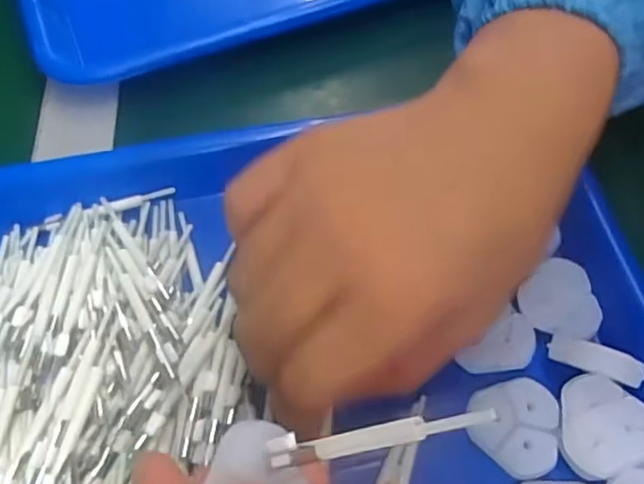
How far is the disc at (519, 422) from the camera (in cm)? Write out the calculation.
Edges: (516, 378), (516, 480)
Real size ≈ 4.1 cm
Apparent size = 480 − 378 = 102 px
Focal length ≈ 640 px
Distance from the camera = focal length × real size / apparent size = 640 × 4.1 / 102 = 25.7 cm
